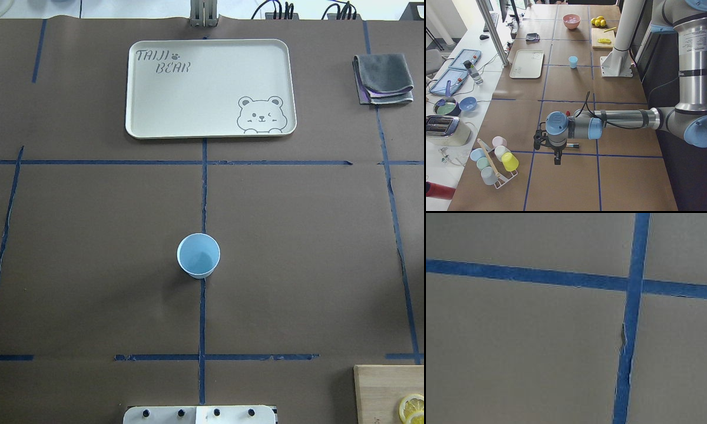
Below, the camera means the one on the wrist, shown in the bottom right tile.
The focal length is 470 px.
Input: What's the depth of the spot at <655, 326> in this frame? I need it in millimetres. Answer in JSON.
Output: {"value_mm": 337}
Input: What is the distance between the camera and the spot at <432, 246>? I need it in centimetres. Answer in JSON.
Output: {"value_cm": 37.5}
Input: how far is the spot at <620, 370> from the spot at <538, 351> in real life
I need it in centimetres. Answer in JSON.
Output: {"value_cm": 6.2}
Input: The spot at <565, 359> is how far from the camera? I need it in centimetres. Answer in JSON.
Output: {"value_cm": 34.7}
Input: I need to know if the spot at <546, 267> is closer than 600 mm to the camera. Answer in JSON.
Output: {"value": true}
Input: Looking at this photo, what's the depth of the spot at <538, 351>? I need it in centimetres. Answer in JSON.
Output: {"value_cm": 35.2}
